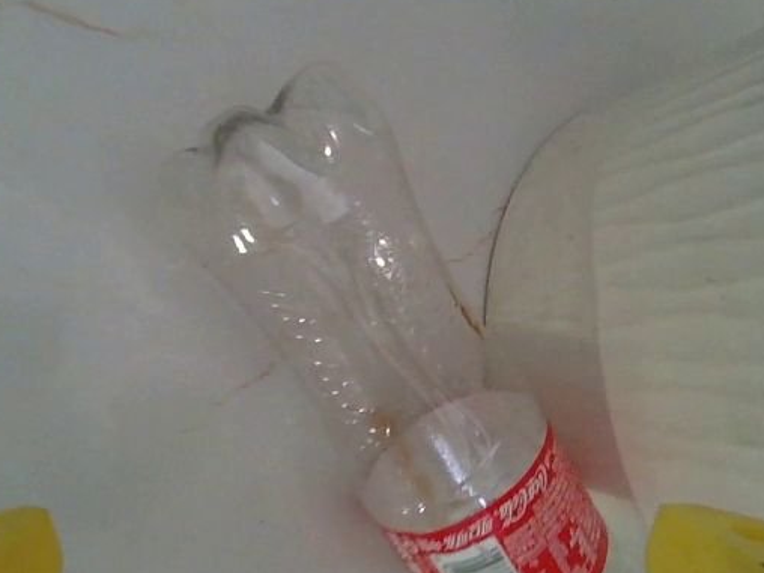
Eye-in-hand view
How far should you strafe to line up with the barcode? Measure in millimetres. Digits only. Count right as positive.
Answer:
+35
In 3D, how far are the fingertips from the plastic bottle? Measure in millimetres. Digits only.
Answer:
73
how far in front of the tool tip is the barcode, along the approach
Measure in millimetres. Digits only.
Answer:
44
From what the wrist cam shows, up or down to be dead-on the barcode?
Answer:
down
